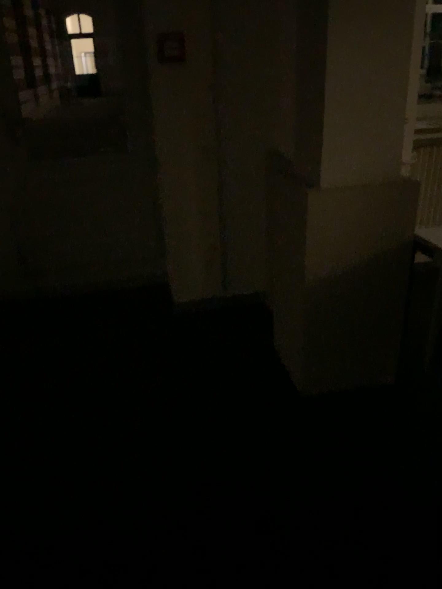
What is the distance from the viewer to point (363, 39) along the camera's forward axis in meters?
1.77

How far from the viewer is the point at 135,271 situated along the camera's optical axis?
3502 millimetres

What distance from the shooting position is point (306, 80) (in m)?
2.00

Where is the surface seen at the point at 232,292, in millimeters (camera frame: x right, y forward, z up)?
(81, 3188, -27)

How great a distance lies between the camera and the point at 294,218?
2.15 metres

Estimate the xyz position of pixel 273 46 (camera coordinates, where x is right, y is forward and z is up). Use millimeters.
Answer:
(284, 2602, 1275)

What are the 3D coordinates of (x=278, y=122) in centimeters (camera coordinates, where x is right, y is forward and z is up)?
(32, 274, 92)

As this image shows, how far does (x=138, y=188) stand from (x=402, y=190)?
5.92 feet

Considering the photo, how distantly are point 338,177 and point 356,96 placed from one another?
30cm

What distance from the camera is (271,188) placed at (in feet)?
9.47

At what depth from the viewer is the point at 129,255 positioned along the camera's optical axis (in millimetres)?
3441

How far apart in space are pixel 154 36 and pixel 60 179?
1.13 meters

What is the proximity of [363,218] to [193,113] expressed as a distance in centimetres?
115

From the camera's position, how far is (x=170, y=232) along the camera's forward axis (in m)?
2.98

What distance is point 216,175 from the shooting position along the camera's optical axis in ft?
9.31

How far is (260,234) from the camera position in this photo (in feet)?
9.92
